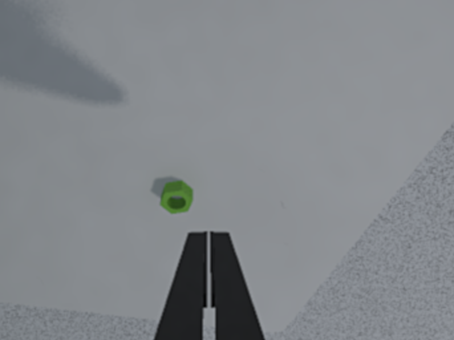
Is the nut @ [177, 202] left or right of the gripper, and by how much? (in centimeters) left 2.1 centimeters
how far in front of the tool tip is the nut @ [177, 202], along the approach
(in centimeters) roughly 7.1 centimeters
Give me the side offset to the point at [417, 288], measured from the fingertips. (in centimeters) right 19.3 centimeters
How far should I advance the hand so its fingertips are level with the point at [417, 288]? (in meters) roughly 0.089 meters
